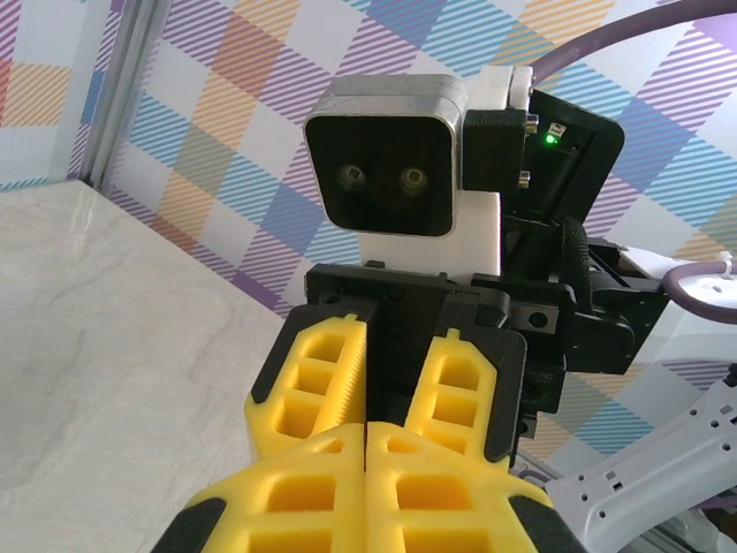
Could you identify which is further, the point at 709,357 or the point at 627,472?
the point at 627,472

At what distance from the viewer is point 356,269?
0.16 meters

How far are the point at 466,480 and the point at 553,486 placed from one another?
420mm

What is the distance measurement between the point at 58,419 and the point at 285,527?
0.45m

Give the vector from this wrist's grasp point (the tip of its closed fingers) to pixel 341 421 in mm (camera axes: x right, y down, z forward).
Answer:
(-6, 3, 26)

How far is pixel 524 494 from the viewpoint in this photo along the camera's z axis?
0.06 m

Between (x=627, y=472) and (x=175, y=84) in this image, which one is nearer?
(x=627, y=472)

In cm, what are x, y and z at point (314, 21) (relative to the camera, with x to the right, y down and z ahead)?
(-6.6, -35.9, 62.8)

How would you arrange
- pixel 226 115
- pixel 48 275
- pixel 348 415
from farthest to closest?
pixel 226 115, pixel 48 275, pixel 348 415

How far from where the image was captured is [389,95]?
0.12 m

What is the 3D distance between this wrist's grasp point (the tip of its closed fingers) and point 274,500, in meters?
0.03

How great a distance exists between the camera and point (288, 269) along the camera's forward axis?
76.4cm

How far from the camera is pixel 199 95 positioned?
703mm

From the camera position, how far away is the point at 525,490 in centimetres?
6.4

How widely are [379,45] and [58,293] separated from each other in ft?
1.69

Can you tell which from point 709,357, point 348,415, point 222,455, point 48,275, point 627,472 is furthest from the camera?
point 48,275

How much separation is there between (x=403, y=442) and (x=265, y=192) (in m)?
0.69

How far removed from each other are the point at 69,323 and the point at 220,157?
35.3 cm

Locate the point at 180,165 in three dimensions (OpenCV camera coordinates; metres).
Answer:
(-0.303, -0.188, 0.751)

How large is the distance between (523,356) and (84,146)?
0.82 metres

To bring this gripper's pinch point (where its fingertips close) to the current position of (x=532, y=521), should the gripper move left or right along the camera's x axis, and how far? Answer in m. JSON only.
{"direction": "right", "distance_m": 0.021}

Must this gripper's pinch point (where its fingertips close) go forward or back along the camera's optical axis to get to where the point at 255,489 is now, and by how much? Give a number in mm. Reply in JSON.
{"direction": "back", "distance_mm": 27}

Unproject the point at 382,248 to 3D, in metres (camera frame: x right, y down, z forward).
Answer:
(0.008, -0.011, 0.166)

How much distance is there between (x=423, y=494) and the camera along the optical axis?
7.1 centimetres

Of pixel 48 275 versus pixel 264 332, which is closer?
pixel 48 275

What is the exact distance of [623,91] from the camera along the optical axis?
22.47 inches

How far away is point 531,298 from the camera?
15.5 cm
